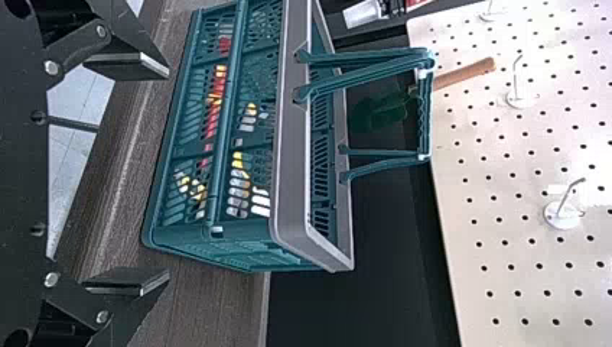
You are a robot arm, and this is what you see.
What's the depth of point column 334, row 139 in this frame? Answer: 42 centimeters, roughly.
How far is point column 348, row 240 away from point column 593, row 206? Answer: Looks like 29 centimeters.
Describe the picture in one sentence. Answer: A teal plastic basket with a grey rim sits on a dark wood-look surface beside a pale pegboard with hooks, with black gripper parts at the left edge.
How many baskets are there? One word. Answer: One
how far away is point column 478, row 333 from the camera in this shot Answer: Roughly 35 centimeters from the viewpoint.
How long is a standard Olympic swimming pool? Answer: 50 metres
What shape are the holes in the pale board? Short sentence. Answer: The holes in the pale board are round.
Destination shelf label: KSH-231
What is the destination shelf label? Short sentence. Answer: The destination shelf label is KSH-231.
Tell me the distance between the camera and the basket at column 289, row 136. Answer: Its depth is about 24 centimeters.
